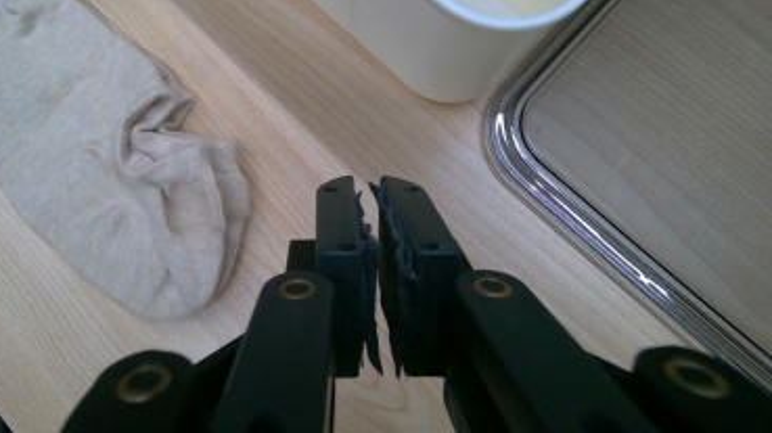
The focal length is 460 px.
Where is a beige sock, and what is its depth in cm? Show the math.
Position in the image: (65, 109)
Opposite edges: (14, 203), (154, 64)
Span in pixels = sqrt((154 - 14)^2 + (203 - 64)^2) = 197 px
Physical span ≈ 8.5 cm
Distance = focal length * physical span / span in pixels = 460 * 8.5 / 197 = 19.8 cm
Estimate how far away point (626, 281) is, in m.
0.181
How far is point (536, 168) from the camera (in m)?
0.189
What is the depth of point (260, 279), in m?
0.186
